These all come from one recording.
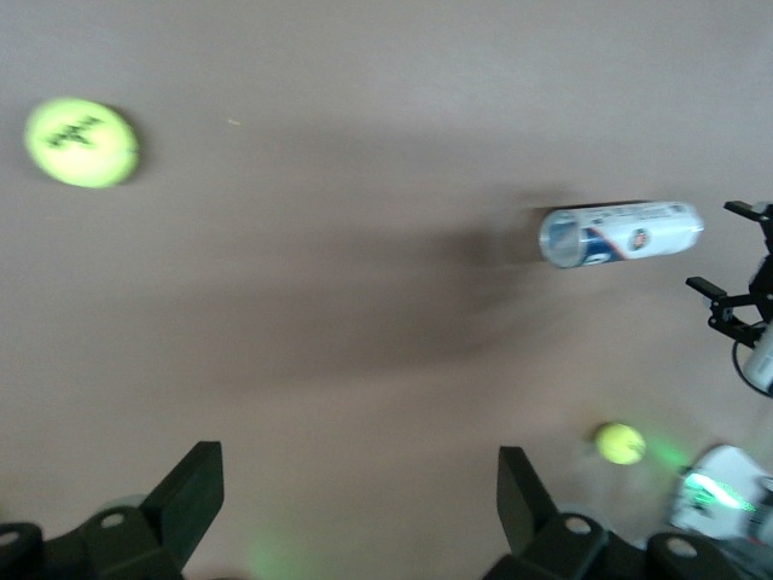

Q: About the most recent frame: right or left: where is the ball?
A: Left.
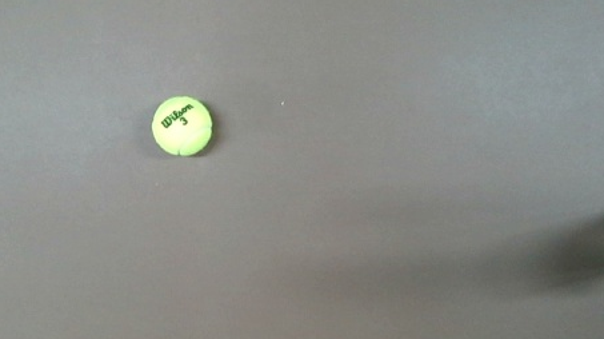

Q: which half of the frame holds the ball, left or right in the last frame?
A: Left.
